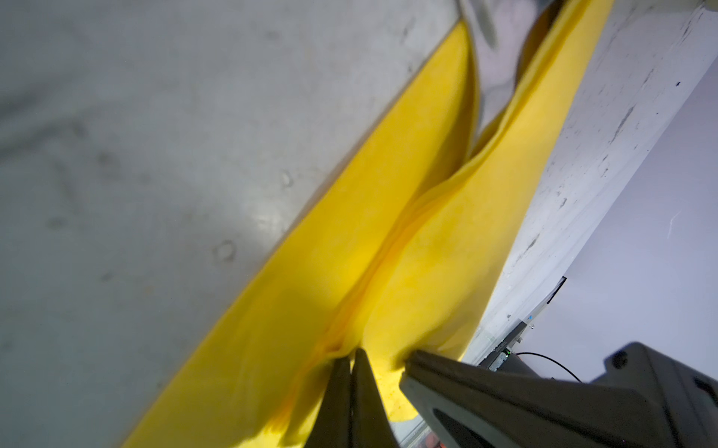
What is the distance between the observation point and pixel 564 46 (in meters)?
0.065

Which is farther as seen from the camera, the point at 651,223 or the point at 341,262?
the point at 651,223

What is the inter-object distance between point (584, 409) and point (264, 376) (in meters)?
0.104

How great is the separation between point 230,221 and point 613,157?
13.10 inches

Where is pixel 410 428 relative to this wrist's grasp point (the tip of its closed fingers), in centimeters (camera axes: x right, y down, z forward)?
(6.4, 16.3, 18.2)

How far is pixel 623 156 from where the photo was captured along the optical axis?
0.896ft

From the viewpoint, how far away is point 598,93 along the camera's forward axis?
130mm

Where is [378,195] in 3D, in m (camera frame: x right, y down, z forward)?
(0.006, -0.006, 0.062)

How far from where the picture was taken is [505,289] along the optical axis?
229 mm

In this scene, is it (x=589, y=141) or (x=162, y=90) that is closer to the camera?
(x=162, y=90)

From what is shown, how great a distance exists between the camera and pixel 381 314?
0.085m

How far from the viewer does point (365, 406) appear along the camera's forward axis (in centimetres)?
6.7

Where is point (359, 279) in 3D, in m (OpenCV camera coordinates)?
(0.002, 0.016, 0.073)

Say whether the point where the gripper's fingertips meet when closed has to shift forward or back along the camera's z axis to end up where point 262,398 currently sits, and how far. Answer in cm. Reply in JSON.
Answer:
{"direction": "back", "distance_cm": 2.2}

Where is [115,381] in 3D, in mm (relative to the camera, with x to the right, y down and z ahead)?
(-45, 29, 48)

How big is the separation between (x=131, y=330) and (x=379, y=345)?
0.243 ft

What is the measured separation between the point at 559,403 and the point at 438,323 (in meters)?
0.044

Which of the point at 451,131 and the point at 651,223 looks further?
the point at 651,223

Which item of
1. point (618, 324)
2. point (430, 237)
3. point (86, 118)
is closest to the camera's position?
point (86, 118)

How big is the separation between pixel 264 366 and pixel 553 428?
0.309 ft

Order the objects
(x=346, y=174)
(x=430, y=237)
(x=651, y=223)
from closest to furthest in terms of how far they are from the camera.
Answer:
(x=346, y=174)
(x=430, y=237)
(x=651, y=223)

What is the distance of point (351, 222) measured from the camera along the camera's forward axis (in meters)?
0.062

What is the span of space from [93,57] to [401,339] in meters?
0.105

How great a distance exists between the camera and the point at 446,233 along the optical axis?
79 millimetres

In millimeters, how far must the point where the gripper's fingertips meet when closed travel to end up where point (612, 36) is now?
165

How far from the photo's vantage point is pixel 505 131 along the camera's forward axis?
0.235 ft

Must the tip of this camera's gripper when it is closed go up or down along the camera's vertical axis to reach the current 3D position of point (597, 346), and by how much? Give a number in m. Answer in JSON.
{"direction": "down", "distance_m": 0.215}
